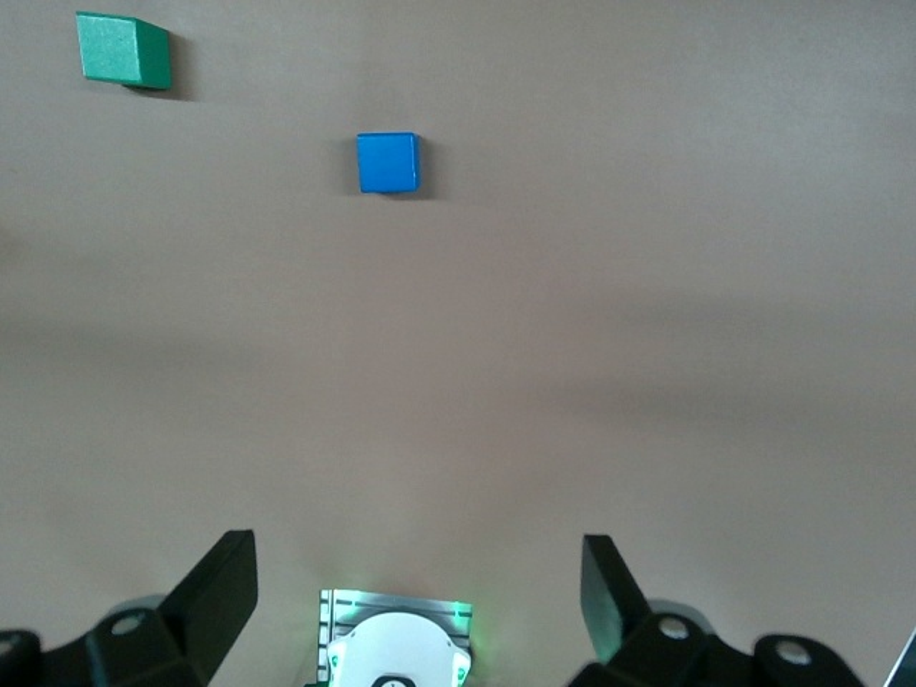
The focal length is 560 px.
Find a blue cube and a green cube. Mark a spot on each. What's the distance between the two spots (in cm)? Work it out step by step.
Blue cube: pixel (388, 161), depth ≈ 48.5 cm
Green cube: pixel (123, 49), depth ≈ 45.4 cm
Gap in the image plane ≈ 23.1 cm
Depth gap = 48.5 − 45.4 = 3.1 cm
Straight-line distance = √(gap in the image plane² + depth gap²) = √(23.1² + 3.1²) = 23.3 cm
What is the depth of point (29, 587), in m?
0.707
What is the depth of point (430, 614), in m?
0.718
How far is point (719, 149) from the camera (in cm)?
52.2
